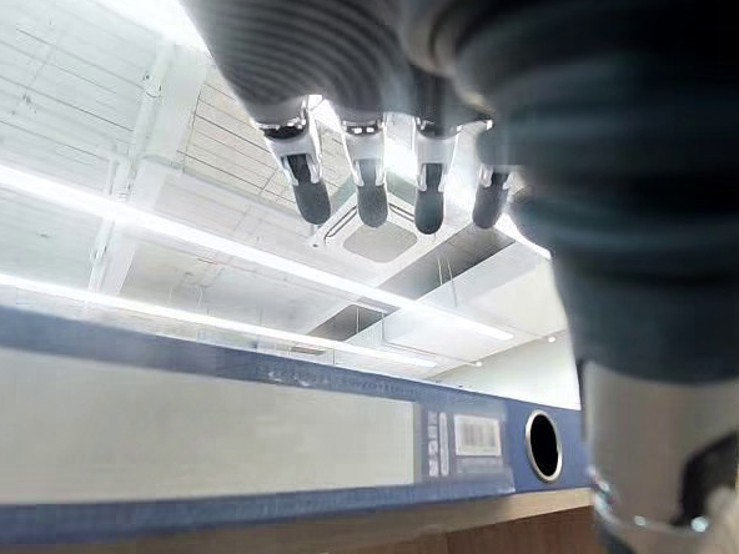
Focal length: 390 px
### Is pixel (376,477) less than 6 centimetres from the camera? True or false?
False.

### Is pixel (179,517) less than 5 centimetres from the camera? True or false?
False.

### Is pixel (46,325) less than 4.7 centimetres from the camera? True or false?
False.

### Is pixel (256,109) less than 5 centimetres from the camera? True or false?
False.

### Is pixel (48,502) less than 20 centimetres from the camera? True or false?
True.

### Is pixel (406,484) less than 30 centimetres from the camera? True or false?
True.

